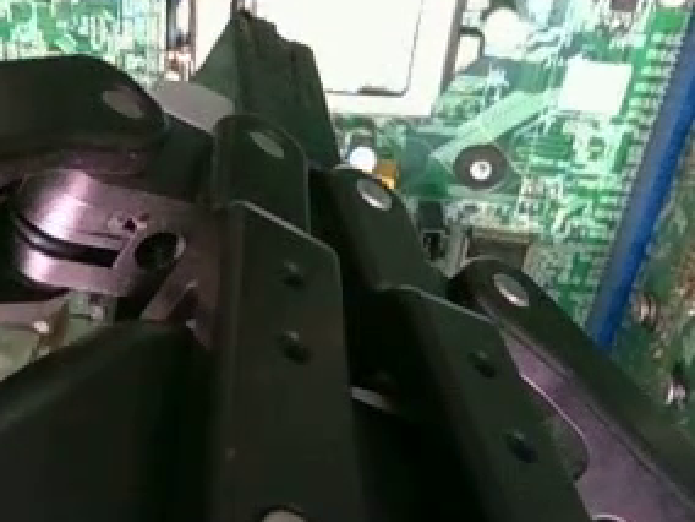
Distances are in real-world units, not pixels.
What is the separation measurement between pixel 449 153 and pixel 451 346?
135mm

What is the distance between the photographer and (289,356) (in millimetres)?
86

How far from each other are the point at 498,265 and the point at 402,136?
0.101 m

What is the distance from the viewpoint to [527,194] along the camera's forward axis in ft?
0.775

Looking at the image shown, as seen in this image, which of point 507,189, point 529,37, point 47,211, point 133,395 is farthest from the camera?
point 507,189

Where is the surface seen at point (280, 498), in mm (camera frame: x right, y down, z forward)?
(-5, 16, 69)

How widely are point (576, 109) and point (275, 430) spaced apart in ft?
0.535

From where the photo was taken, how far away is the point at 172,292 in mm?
105

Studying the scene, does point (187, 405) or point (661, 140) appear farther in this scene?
point (661, 140)

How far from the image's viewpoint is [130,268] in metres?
0.114

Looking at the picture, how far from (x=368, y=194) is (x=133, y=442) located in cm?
6.2

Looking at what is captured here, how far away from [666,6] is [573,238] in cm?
6.2

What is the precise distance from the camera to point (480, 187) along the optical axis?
235mm

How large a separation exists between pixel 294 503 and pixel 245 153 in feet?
0.183

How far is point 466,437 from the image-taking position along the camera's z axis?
0.289ft

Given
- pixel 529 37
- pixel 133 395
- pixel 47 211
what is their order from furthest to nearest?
pixel 529 37, pixel 47 211, pixel 133 395

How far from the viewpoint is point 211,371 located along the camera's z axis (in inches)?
3.11

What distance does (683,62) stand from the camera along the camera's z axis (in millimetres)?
208

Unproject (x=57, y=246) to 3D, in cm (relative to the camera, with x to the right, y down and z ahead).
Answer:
(-3.3, -0.2, 10.9)

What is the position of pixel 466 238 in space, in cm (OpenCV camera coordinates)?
(2.8, -0.6, 24.5)

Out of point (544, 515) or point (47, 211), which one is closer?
point (544, 515)

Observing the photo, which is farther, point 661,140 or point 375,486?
point 661,140

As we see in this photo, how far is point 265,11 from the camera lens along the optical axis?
20.1cm
